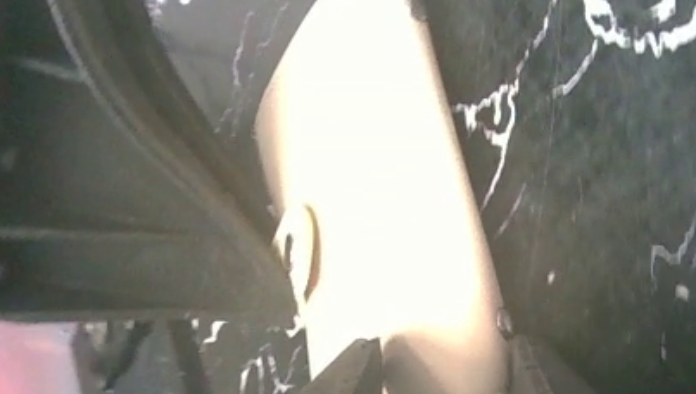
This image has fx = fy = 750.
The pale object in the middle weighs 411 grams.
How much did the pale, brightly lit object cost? Can't tell from the photo
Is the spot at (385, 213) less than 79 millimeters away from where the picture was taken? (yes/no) no
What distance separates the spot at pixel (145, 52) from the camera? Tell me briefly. Depth: 196 millimeters.
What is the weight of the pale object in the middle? The pale object in the middle weighs 411 grams.
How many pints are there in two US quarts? Four pints
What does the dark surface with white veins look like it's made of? Marble or a marble-like material
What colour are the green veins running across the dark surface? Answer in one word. White
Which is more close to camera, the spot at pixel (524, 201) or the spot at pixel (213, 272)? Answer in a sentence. The spot at pixel (524, 201) is in front.
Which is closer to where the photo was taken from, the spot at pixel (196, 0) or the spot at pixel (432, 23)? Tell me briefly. Going with the spot at pixel (432, 23).
